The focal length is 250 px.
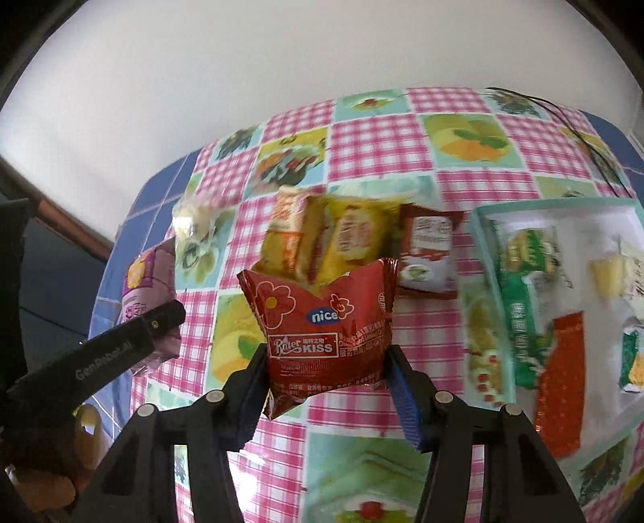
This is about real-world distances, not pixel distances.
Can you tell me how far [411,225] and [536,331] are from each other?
128mm

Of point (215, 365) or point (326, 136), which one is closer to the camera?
point (215, 365)

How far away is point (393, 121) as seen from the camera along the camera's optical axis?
0.275 m

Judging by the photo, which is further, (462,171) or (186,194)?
(186,194)

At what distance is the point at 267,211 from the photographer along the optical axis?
0.285 metres

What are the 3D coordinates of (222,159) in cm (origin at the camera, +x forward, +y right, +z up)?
(37.7, -18.7, 22.2)

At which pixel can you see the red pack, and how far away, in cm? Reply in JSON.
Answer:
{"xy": [322, 326], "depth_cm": 9.1}

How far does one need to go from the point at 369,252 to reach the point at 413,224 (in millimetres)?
51

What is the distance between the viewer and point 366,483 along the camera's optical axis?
0.144m

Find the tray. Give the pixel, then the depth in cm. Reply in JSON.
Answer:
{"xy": [483, 225], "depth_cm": 17.3}

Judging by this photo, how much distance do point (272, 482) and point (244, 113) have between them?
1.829 feet

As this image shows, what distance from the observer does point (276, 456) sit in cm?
17.3

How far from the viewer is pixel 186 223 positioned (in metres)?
0.268

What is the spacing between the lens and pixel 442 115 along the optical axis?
255mm

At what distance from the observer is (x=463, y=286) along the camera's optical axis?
0.182 meters

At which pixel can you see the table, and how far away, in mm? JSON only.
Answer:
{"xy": [378, 149], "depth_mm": 263}

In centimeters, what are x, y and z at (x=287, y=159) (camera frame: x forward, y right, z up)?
(30.7, -5.4, 16.9)

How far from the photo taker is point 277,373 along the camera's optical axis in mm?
93

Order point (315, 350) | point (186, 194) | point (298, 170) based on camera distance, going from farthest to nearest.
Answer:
point (186, 194) → point (298, 170) → point (315, 350)

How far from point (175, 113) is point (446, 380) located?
25.31 inches
